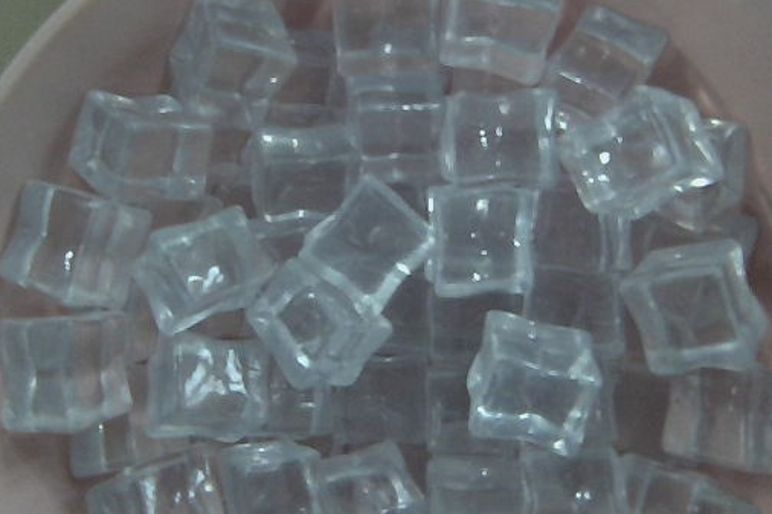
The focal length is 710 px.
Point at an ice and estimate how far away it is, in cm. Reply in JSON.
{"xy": [72, 250], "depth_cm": 15.4}
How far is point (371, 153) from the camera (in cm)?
16.6
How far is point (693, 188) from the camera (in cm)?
14.8
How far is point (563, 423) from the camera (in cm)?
15.4
